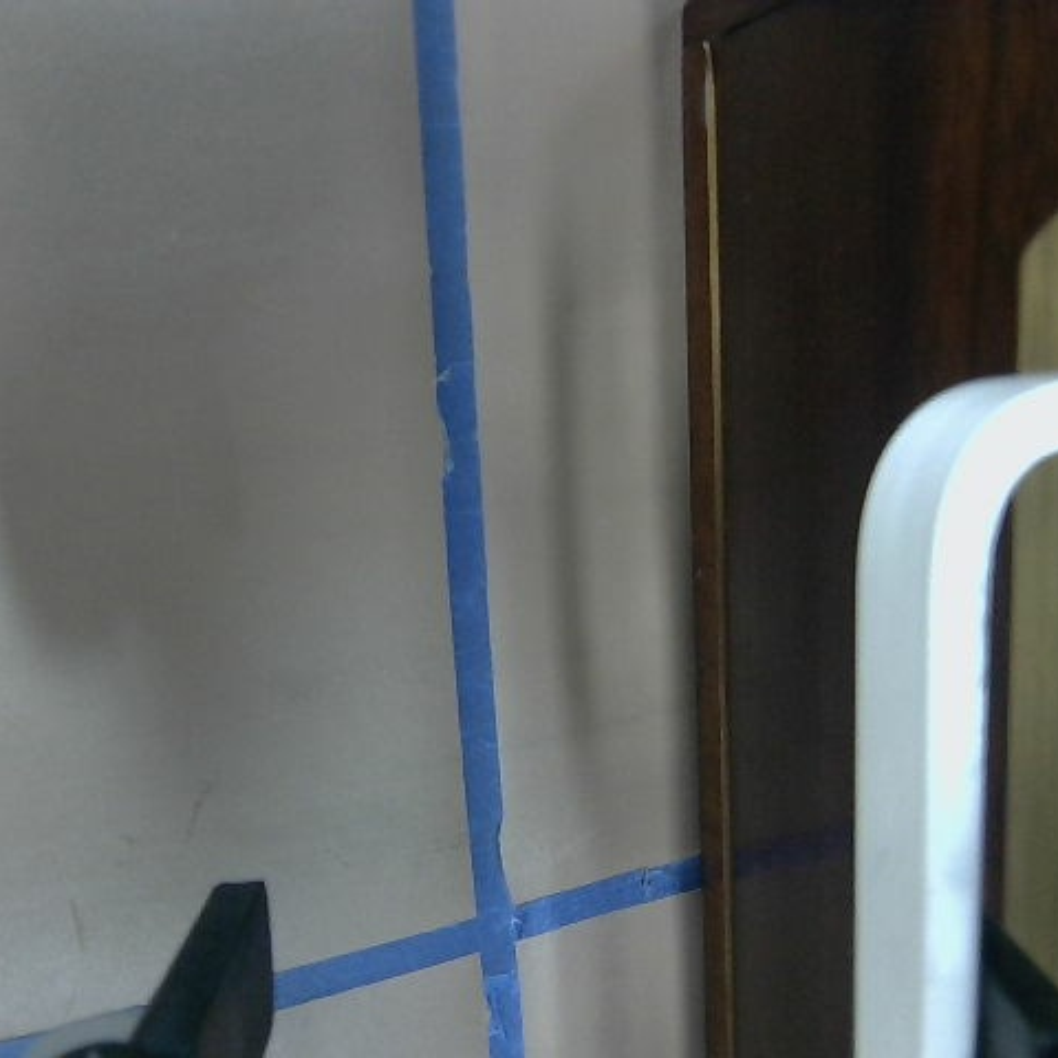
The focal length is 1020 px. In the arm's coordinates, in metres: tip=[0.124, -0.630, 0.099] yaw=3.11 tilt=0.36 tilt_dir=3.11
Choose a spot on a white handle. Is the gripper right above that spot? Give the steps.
White handle: pixel (946, 474)
Where the gripper would land: (404, 721)
Offset right in the picture ≈ 0.036 m
Offset up in the picture ≈ 0.066 m
Picture right, in the arm's axes = (cos(yaw), sin(yaw)) = (cos(3.11), sin(3.11)) = (-1.000, 0.032)
Picture up, in the arm's axes = (-sin(yaw), cos(yaw)) = (-0.032, -1.000)
Move = offset right · picture right + offset up · picture up = 0.036 · (-1.000, 0.032) + 0.066 · (-0.032, -1.000) = (-0.038, -0.065) m
New position = tip + move = (0.124, -0.630) + (-0.038, -0.065) = (0.086, -0.695) m
Length of the move = √((-0.038)² + (-0.065)²) = 0.075 m
Lined up (within 0.02 m)? 0.075 ≥ 0.02, so no
